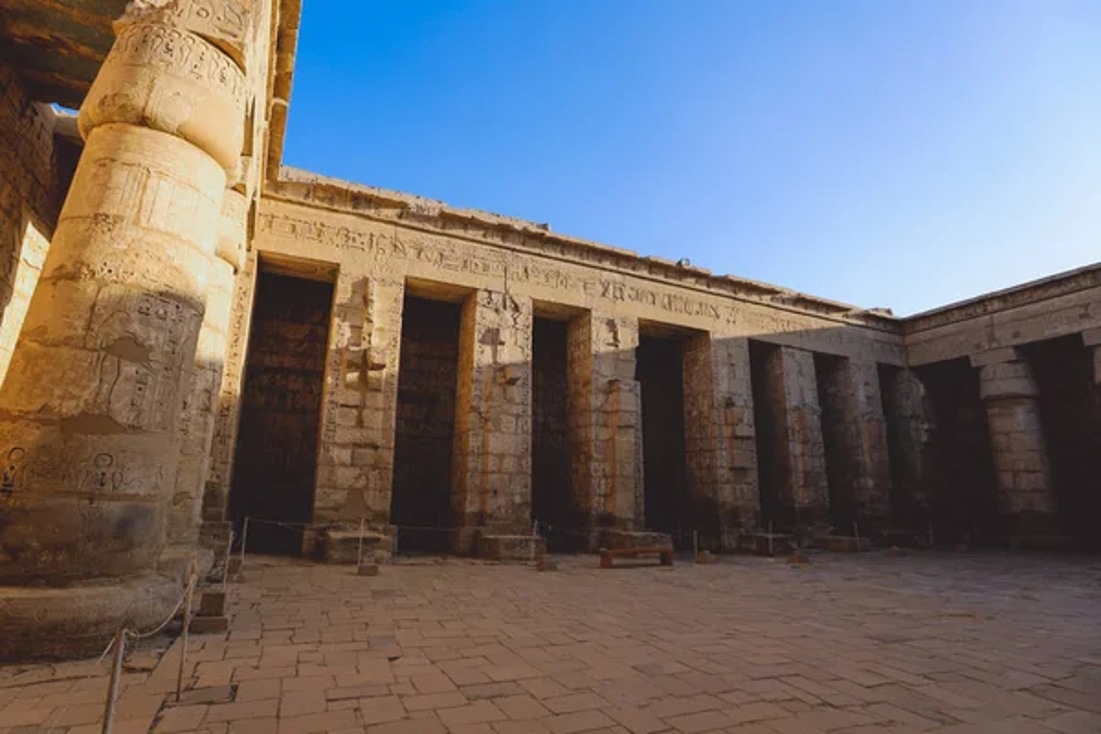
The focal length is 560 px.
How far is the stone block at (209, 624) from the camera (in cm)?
411.3
